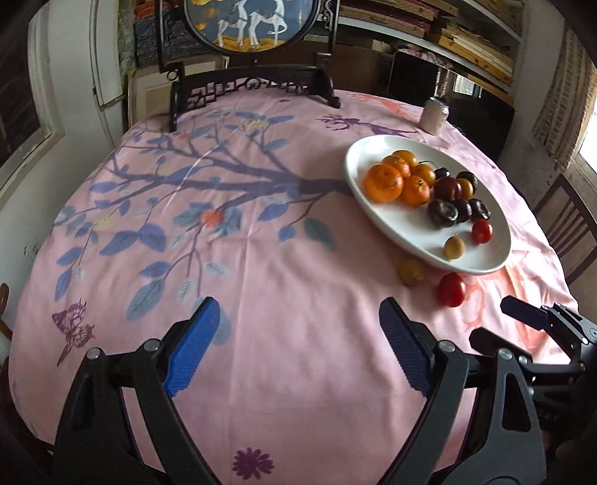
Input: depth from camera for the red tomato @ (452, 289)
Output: 16.8 centimetres
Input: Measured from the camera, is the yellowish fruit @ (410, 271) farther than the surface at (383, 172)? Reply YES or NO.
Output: NO
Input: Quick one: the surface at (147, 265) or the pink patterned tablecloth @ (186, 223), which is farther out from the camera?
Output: The pink patterned tablecloth @ (186, 223)
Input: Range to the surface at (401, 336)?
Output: 8.7 centimetres
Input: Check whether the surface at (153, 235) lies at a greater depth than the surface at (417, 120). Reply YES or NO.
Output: NO
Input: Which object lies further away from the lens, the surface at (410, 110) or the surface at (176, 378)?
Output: The surface at (410, 110)
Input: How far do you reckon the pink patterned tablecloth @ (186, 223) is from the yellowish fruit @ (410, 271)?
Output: 21.9 centimetres
